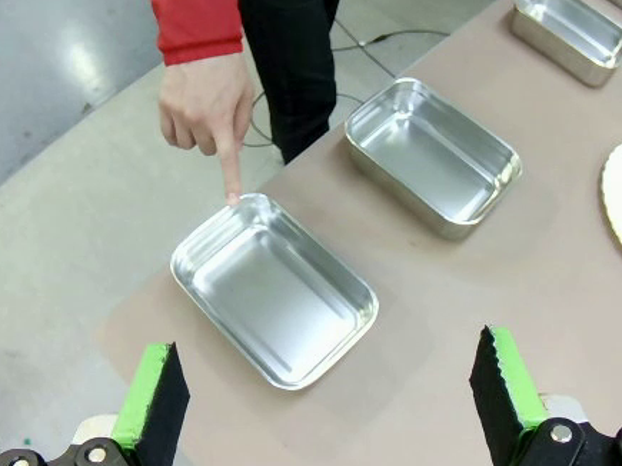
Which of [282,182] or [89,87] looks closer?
[282,182]

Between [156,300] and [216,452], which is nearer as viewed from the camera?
[216,452]

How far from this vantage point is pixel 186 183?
5.339 ft

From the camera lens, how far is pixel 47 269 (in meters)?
1.489

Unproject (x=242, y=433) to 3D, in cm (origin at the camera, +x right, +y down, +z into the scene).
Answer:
(-6.4, 19.2, 46.8)

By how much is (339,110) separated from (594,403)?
1.418 m

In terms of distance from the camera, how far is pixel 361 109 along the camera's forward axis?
56.6cm

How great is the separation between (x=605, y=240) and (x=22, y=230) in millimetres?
1645

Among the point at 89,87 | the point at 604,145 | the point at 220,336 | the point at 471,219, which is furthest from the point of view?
the point at 89,87

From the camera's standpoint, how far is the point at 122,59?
6.154ft

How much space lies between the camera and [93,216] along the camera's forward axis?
5.157 ft

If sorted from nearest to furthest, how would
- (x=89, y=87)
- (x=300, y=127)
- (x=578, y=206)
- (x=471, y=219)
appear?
(x=471, y=219) → (x=578, y=206) → (x=300, y=127) → (x=89, y=87)

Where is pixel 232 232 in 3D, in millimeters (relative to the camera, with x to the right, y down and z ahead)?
(-82, -1, 538)

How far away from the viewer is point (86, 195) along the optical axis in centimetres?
160.9

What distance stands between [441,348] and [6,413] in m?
1.342

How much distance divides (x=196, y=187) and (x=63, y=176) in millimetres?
489

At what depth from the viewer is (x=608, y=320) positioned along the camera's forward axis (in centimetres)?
51.8

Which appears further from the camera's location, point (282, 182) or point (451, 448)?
point (282, 182)

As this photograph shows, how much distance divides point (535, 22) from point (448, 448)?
0.578 metres

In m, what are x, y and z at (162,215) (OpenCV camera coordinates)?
(-0.464, -0.054, 1.576)

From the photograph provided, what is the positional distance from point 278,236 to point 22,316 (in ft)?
4.086

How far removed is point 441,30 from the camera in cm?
193.6

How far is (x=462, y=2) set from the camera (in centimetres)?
201.6
